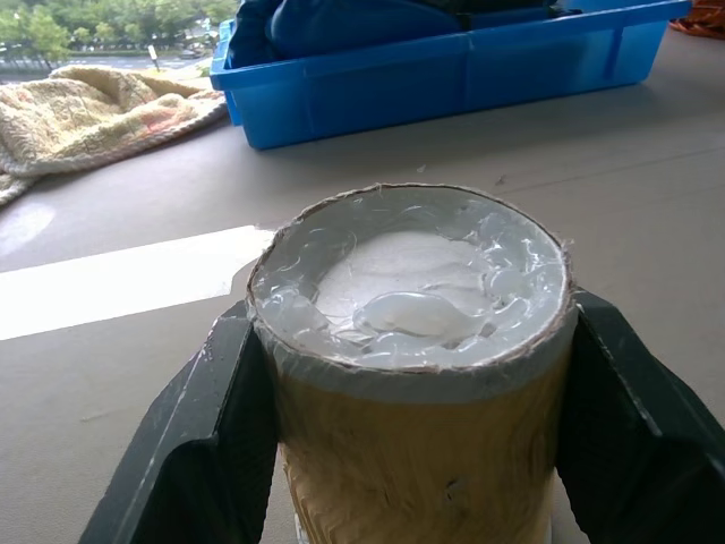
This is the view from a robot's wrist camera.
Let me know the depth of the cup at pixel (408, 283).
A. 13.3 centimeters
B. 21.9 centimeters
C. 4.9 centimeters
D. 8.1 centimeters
D
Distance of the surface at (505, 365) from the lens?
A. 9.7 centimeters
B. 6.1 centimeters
B
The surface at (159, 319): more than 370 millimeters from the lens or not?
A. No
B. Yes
A
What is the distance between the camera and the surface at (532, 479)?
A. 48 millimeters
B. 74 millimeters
B
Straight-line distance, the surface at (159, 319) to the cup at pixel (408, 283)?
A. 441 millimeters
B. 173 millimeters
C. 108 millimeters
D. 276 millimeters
B
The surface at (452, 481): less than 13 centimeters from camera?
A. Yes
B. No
A
